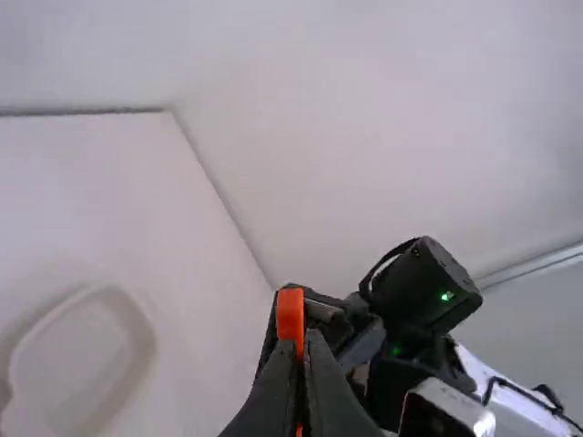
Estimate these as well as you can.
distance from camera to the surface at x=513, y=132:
0.847 meters
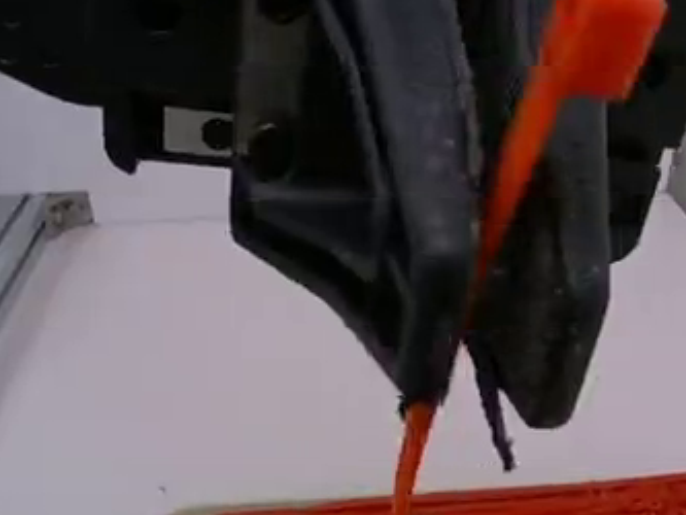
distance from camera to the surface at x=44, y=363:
0.651 meters
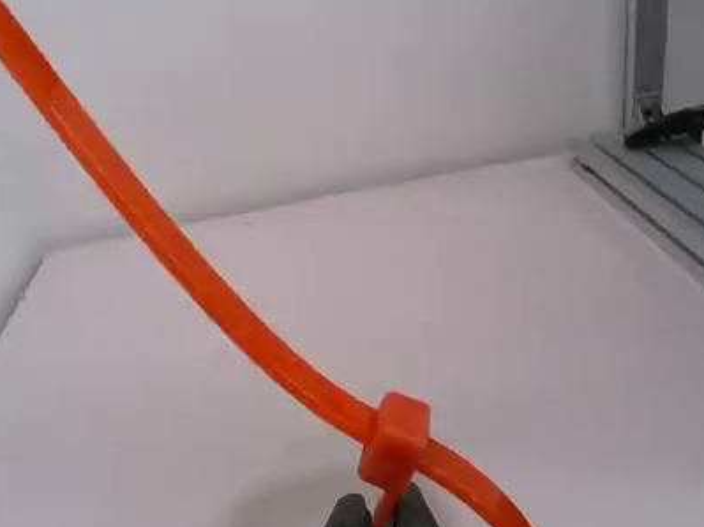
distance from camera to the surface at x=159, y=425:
0.547 meters
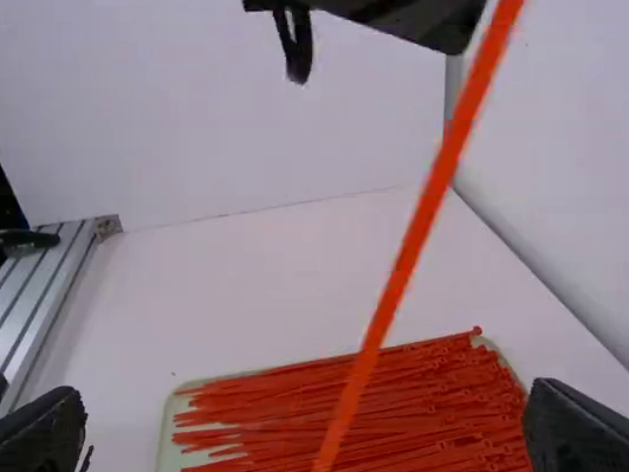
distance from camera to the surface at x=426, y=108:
0.826 meters
